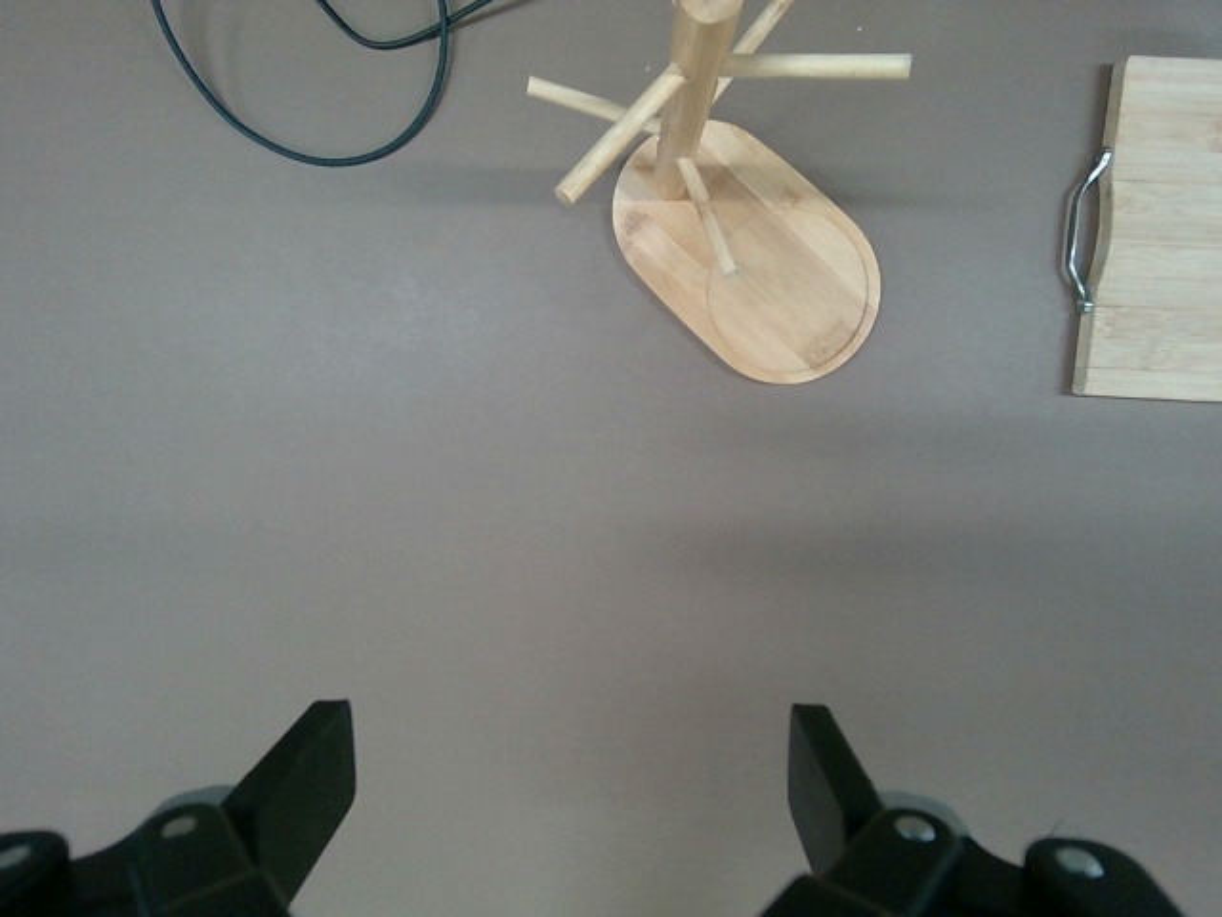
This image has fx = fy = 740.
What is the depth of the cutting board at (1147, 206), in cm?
52.3
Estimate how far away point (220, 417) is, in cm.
57.3
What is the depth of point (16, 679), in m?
0.60
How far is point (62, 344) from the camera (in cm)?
56.7
